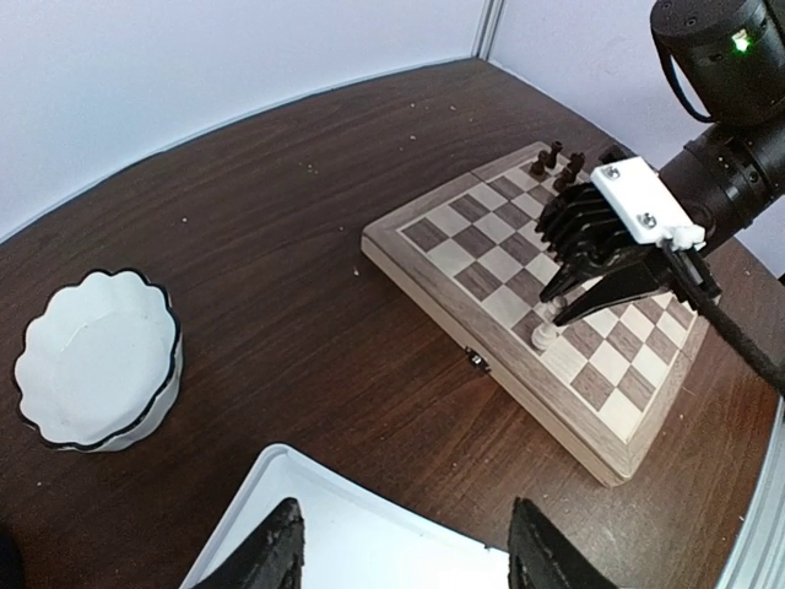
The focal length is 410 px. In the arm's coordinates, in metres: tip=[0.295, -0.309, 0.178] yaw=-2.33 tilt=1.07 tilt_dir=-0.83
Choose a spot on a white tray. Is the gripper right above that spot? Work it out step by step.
White tray: pixel (366, 542)
Where the gripper would land: (372, 551)
Error right in the image ≈ -0.005 m
Error up in the image ≈ 0.005 m
Image right, in the arm's axes = (cos(yaw), sin(yaw)) = (cos(-2.33), sin(-2.33)) = (-0.688, -0.725)
Image up, in the arm's axes = (-sin(yaw), cos(yaw)) = (0.725, -0.688)
Move = error right × image right + error up × image up = -0.005 × (-0.688, -0.725) + 0.005 × (0.725, -0.688) = (0.007, 0.000) m
Goal = tip + move = (0.295, -0.309) + (0.007, 0.000) = (0.302, -0.309) m
Distance to move = √(0.007² + 0.000²) = 0.007 m
Lined up (within 0.02 m)? 0.007 < 0.02, so yes
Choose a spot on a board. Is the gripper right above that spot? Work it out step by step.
Board: pixel (464, 250)
Where the gripper would land: (372, 551)
Error right in the image ≈ 0.064 m
Error up in the image ≈ 0.230 m
Image right, in the arm's axes = (cos(yaw), sin(yaw)) = (cos(-2.33), sin(-2.33)) = (-0.688, -0.725)
Image up, in the arm's axes = (-sin(yaw), cos(yaw)) = (0.725, -0.688)
Move = error right × image right + error up × image up = 0.064 × (-0.688, -0.725) + 0.230 × (0.725, -0.688) = (0.123, -0.205) m
Goal = tip + move = (0.295, -0.309) + (0.123, -0.205) = (0.418, -0.514) m
Distance to move = √(0.123² + (-0.205)²) = 0.239 m
Lined up (within 0.02 m)? 0.239 ≥ 0.02, so no
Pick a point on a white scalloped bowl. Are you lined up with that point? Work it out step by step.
White scalloped bowl: pixel (99, 365)
Where the gripper would land: (372, 551)
Error right in the image ≈ -0.216 m
Error up in the image ≈ 0.101 m
Image right, in the arm's axes = (cos(yaw), sin(yaw)) = (cos(-2.33), sin(-2.33)) = (-0.688, -0.725)
Image up, in the arm's axes = (-sin(yaw), cos(yaw)) = (0.725, -0.688)
Move = error right × image right + error up × image up = -0.216 × (-0.688, -0.725) + 0.101 × (0.725, -0.688) = (0.222, 0.087) m
Goal = tip + move = (0.295, -0.309) + (0.222, 0.087) = (0.517, -0.222) m
Distance to move = √(0.222² + 0.087²) = 0.238 m
Lined up (within 0.02 m)? 0.238 ≥ 0.02, so no
